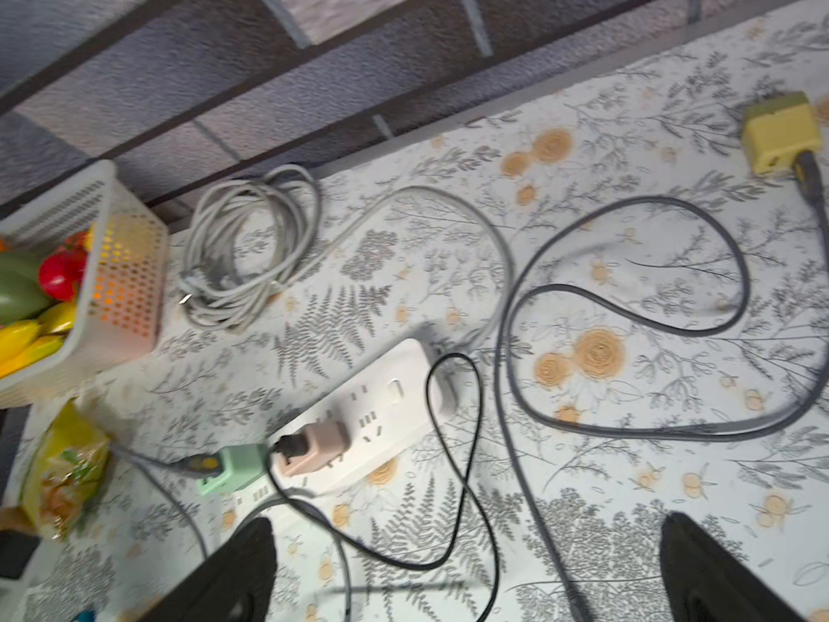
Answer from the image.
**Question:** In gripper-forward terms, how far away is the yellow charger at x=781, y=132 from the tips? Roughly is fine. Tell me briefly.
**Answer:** The yellow charger at x=781, y=132 is 266 millimeters ahead.

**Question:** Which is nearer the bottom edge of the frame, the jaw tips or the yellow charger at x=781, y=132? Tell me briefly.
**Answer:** The jaw tips are closer to the bottom edge than the yellow charger at x=781, y=132.

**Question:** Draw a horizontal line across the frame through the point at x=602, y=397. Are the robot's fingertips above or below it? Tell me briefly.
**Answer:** In the frame, the robot's fingertips are below the point at x=602, y=397.

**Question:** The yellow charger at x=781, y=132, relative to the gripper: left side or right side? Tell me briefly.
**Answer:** Right, I think.

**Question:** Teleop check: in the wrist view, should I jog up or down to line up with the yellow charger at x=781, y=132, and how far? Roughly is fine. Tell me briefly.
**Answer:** Shift 63 millimeters up to line up.

